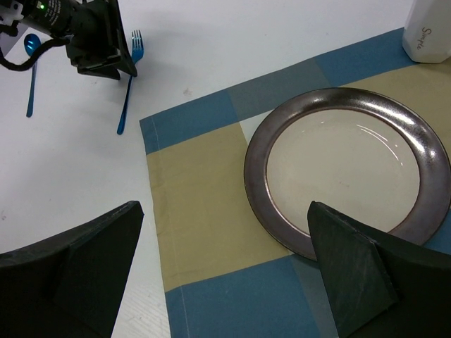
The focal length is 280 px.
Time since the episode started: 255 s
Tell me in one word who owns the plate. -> Unknown
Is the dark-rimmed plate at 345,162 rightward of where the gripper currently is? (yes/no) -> Yes.
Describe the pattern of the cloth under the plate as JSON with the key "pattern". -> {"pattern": "large colour blocks"}
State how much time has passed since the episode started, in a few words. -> 255 seconds
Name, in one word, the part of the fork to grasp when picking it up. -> Handle
